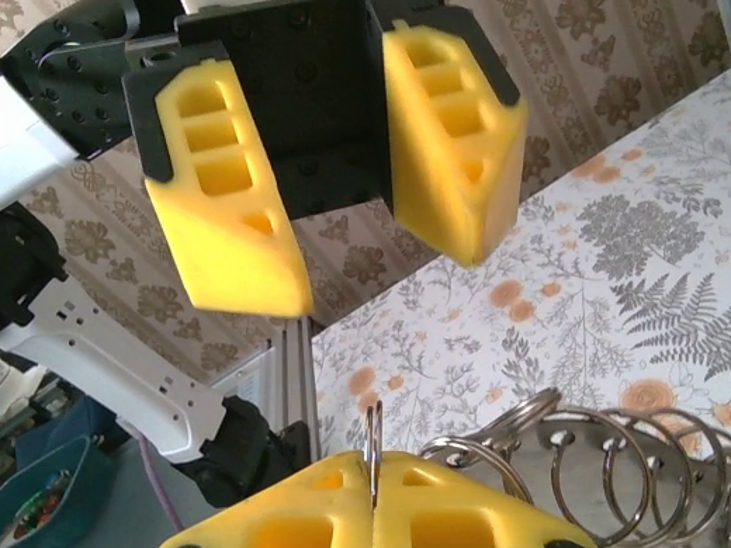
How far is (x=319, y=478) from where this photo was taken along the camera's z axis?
0.264ft

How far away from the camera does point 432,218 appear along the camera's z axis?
13.8 centimetres

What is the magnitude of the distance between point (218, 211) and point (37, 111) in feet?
0.678

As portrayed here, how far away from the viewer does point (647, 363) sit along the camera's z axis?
1.540 feet

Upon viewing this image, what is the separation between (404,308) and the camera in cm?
73.1

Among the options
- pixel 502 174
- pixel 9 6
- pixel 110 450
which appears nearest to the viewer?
pixel 502 174

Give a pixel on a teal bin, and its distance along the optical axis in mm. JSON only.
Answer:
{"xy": [31, 503], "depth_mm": 889}

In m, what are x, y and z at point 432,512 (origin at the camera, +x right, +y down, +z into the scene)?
(0.009, 0.031, 0.071)

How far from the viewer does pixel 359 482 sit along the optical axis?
0.079 metres

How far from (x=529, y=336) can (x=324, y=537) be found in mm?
528

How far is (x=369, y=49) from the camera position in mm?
157

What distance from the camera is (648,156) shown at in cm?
65.6

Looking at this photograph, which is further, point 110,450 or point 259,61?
point 110,450

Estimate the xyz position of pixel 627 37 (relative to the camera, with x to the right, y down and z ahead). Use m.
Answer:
(0.344, -0.310, 0.711)

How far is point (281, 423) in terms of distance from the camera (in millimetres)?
707

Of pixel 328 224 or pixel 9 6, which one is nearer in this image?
pixel 9 6

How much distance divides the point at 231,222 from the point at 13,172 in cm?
25.4

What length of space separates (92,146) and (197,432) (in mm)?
306
